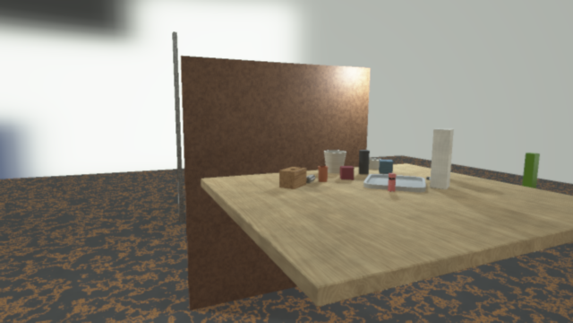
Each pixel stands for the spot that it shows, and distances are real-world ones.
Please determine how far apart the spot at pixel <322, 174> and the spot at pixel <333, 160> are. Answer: 6.8 inches
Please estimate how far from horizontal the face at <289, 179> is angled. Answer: 90°
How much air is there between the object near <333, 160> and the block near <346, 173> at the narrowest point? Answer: 3.0 inches
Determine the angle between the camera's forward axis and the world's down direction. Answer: 82°
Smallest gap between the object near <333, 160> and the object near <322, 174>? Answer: 5.4 inches
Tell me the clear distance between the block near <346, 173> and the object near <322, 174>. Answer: 2.2 inches
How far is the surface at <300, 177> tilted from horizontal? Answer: 90°
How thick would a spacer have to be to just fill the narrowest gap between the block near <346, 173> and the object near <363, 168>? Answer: 3.2 inches
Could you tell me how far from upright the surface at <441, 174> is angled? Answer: 1°
